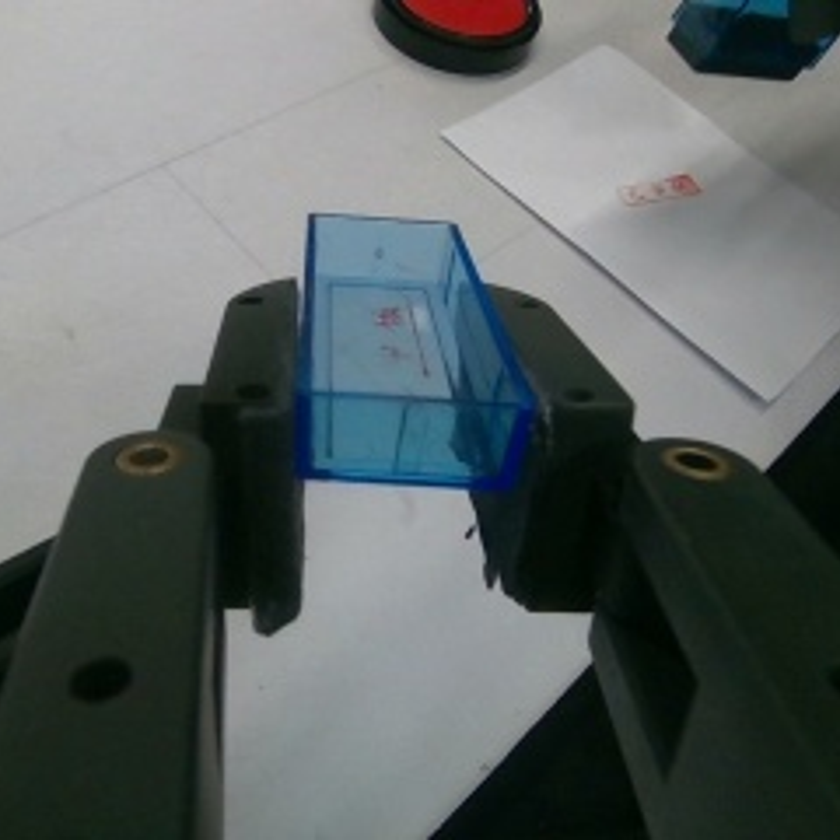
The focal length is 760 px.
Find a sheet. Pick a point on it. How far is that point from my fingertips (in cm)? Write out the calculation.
Where the fingertips would meet: pixel (362, 387), depth ≈ 10.8 cm
Sheet: pixel (680, 208), depth ≈ 28.1 cm
Ahead = object depth − fingertip depth = 28.1 − 10.8 = 17.3 cm
Right of the fingertips ≈ 12.6 cm
Down from the fingertips ≈ -7.4 cm
Straight-line distance = √(ahead² + right² + down²) = √(17.3² + 12.6² + (-7.4)²) = 22.6 cm
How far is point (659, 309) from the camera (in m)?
0.253
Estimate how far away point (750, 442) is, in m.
0.232
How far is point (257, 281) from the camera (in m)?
0.234
